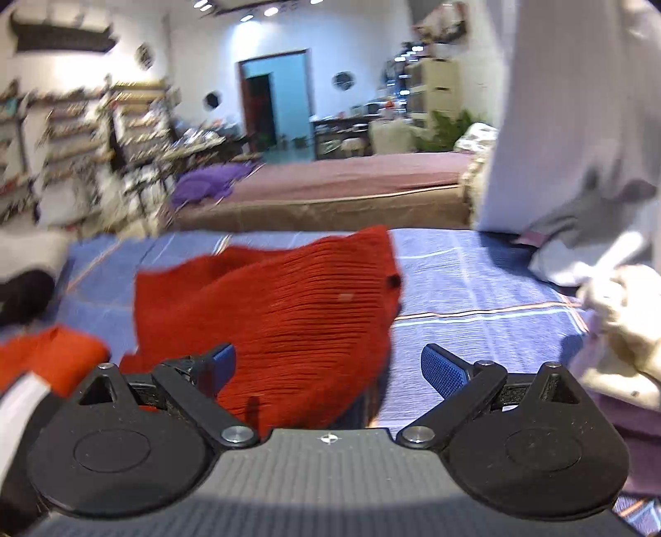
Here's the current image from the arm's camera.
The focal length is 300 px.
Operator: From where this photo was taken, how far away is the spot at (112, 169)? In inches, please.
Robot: Approximately 112.2 inches.
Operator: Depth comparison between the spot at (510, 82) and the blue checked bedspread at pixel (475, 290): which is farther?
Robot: The blue checked bedspread at pixel (475, 290).
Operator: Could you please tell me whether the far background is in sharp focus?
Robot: No, the far background looks soft and blurry.
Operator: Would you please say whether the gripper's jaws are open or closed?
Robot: The gripper's jaws are open, with a wide gap between them.
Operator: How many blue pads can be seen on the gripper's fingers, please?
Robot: There are two blue pads, one on each finger.
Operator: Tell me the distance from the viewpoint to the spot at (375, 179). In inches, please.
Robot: Approximately 43.4 inches.
